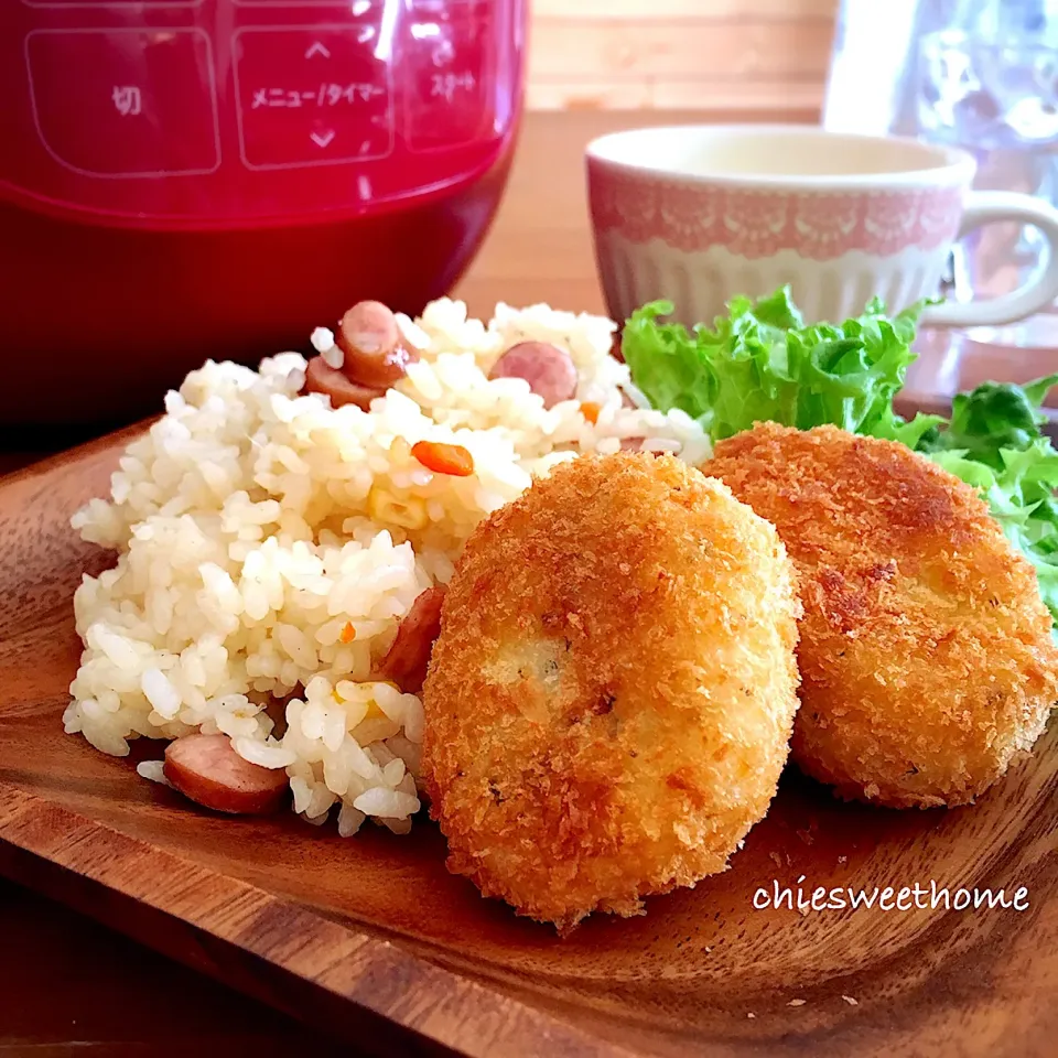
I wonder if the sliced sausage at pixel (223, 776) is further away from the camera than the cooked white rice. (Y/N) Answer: N
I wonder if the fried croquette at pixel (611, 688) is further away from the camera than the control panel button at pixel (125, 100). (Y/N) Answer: N
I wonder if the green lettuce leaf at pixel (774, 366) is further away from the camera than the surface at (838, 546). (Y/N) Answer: Y
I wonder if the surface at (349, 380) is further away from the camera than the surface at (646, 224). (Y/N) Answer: N
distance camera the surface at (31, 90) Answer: 14.1 inches
